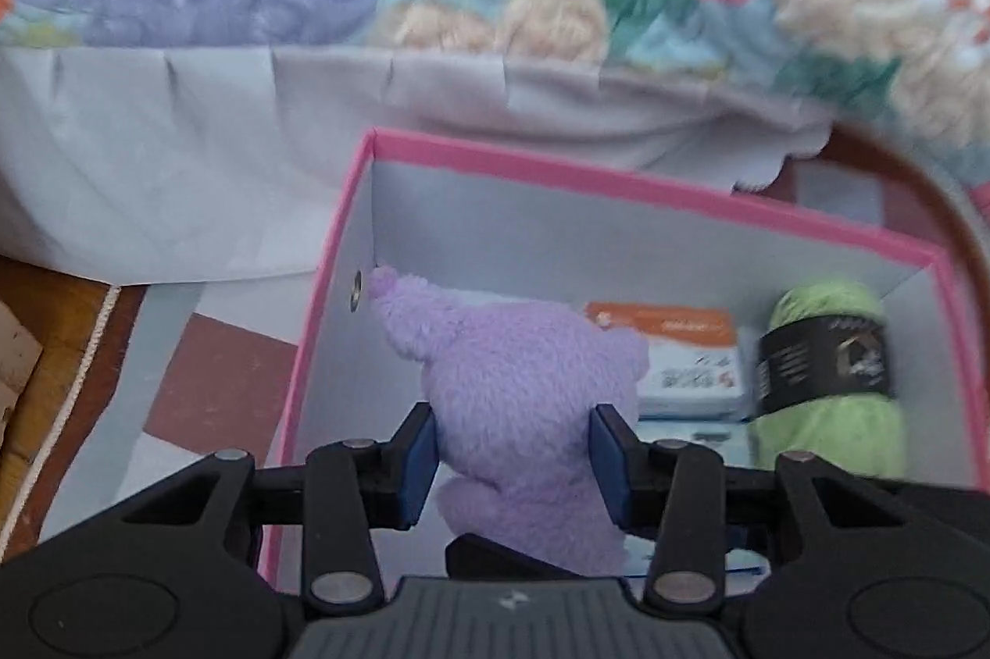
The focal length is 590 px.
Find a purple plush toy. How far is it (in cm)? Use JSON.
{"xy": [514, 377], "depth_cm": 14.5}
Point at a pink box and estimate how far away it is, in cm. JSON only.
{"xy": [462, 215], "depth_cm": 24.6}
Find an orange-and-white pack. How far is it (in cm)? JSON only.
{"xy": [692, 377], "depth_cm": 26.5}
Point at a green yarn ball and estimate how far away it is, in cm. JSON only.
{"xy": [857, 433], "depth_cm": 22.4}
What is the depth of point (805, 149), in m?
0.284
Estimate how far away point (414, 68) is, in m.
0.240
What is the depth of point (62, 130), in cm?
19.3
